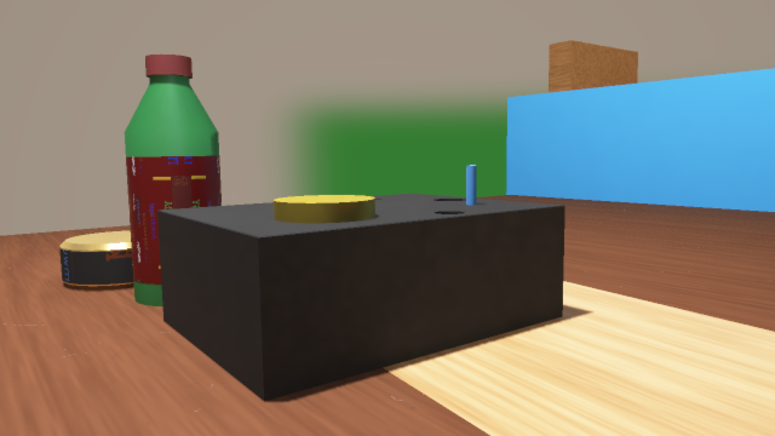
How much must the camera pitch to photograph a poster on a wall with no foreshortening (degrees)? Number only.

6

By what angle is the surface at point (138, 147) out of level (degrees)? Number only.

90

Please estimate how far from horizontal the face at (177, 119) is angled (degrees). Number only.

62

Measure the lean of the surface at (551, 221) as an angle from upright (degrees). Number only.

0

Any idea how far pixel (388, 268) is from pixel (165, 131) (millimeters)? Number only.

195

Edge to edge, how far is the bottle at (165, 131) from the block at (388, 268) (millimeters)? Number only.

29

